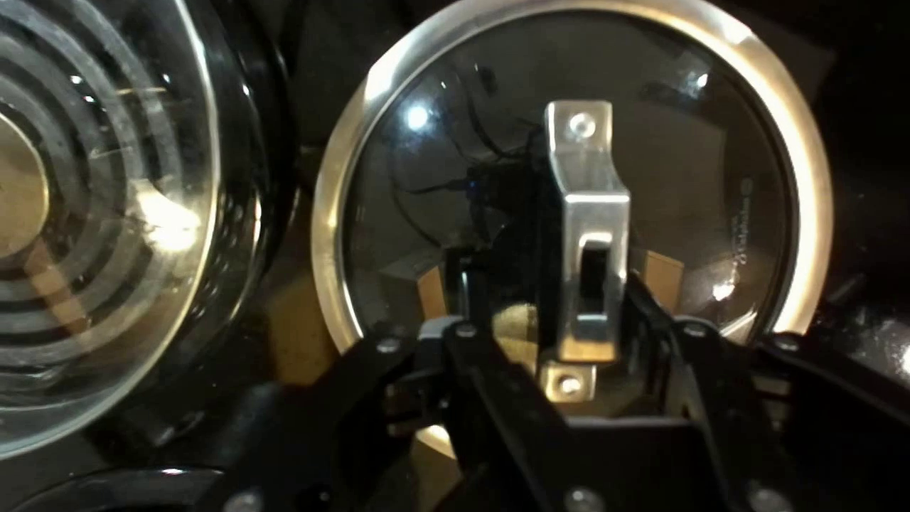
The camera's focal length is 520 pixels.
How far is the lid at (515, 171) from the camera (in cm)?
17.5
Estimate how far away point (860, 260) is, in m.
0.21
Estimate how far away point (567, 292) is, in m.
0.15
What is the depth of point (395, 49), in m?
0.17
